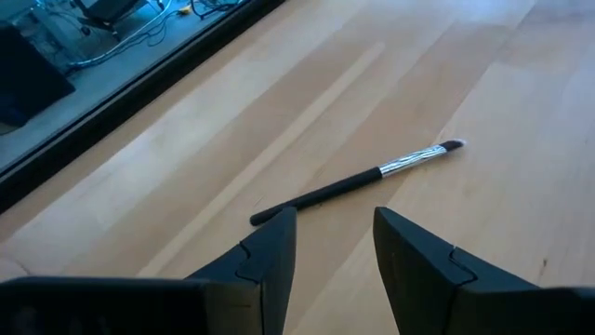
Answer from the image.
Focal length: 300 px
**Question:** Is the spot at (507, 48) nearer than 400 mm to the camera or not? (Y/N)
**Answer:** Y

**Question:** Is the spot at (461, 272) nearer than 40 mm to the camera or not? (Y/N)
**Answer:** N

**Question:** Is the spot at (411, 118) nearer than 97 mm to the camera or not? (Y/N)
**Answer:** N

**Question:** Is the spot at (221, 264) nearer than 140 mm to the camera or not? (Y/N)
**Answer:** Y

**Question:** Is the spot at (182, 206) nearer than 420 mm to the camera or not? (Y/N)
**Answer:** Y

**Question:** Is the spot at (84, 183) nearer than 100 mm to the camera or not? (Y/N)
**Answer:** N

